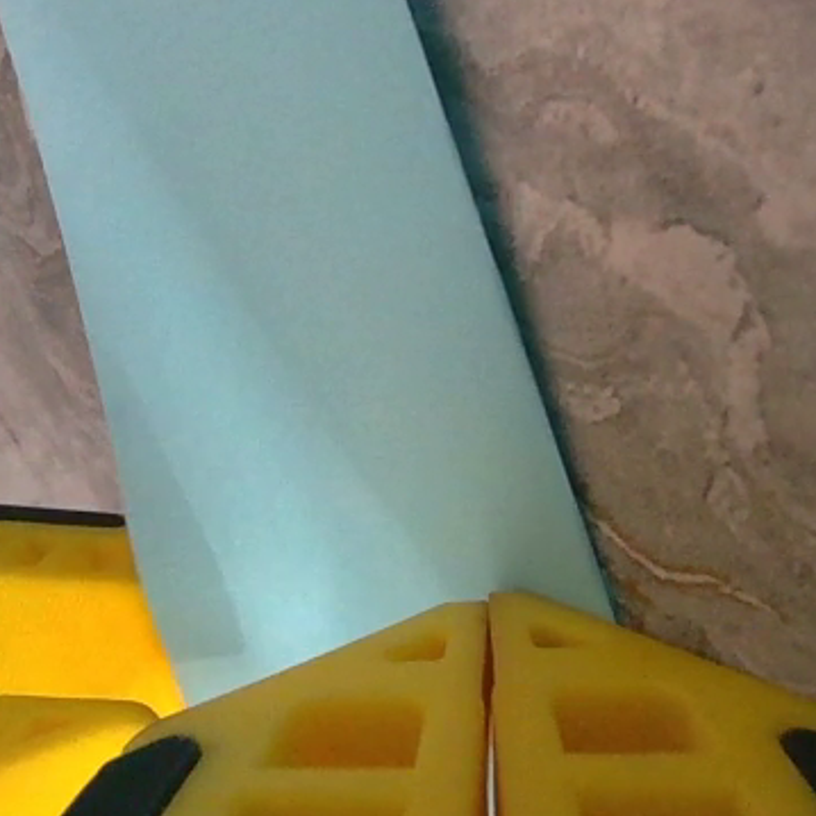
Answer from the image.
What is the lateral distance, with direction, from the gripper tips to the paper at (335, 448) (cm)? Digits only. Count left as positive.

1.9

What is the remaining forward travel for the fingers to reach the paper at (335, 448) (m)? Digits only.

0.020

